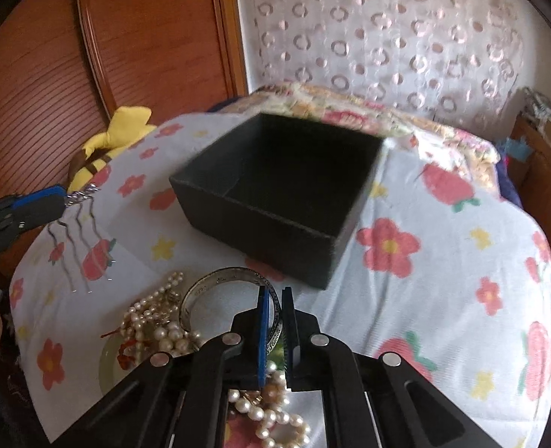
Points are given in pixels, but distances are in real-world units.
From point (141,345) to point (232,216) it is 9.9 cm.
When point (282,142) and point (293,38) are compared by distance to the camera, the closer is point (282,142).
Compared with point (232,216), point (127,283) is farther from the lens by 2.4 cm.
From the viewpoint of this photo, point (229,70) is 107.7 cm away.
In the depth comparison of point (288,54) and point (141,345), the closer one is point (141,345).
Point (282,142) and point (293,38) are 199.7 cm apart.
